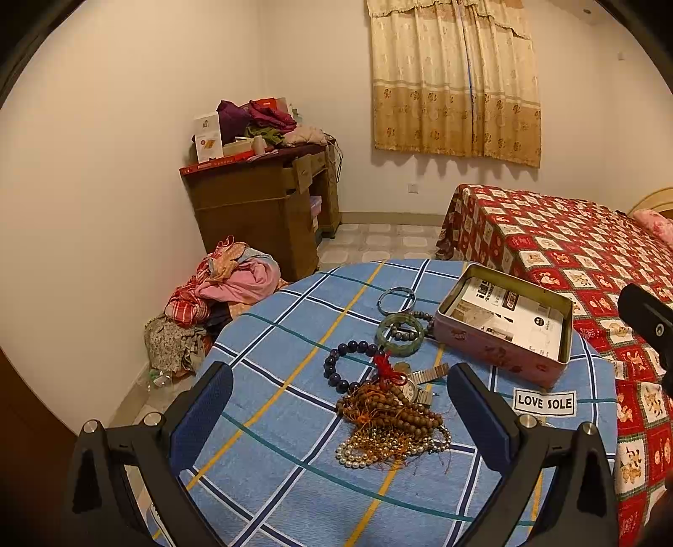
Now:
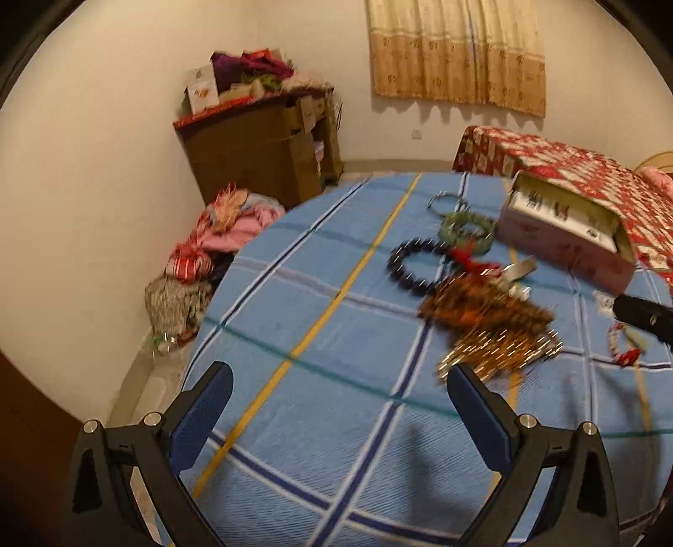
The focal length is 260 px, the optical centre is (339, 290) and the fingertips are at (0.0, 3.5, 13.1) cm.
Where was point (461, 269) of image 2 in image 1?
[377, 374]
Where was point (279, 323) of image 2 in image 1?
[239, 402]
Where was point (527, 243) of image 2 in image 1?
[456, 343]
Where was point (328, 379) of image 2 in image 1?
[264, 445]
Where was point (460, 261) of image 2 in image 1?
[379, 366]
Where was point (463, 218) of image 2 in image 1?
[401, 319]
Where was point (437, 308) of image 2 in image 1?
[348, 406]
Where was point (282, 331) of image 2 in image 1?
[240, 408]
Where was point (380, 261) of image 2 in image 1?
[321, 358]
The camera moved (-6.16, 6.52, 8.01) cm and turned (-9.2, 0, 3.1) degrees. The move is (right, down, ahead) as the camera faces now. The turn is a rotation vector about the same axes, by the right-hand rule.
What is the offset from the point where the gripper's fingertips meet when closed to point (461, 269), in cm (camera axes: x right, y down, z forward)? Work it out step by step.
In image 1: (377, 374)
Lens distortion: too large to triangulate
Depth ≈ 22.7 cm
Right of the camera ≈ 11.7 cm
Down from the camera ≈ -2.0 cm
Offset = (right, down, depth) − fingertips = (11.7, -2.0, 22.7) − (0.0, 3.5, 13.1) = (11.7, -5.5, 9.6) cm
If I closed now, would that point be between the fingertips? no
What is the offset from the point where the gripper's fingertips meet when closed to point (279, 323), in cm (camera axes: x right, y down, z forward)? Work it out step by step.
In image 1: (239, 402)
Lens distortion: too large to triangulate
Depth ≈ 20.3 cm
Right of the camera ≈ -4.8 cm
Down from the camera ≈ 2.7 cm
Offset = (right, down, depth) − fingertips = (-4.8, 2.7, 20.3) − (0.0, 3.5, 13.1) = (-4.8, -0.8, 7.2) cm
If I closed now, would that point be between the fingertips? no
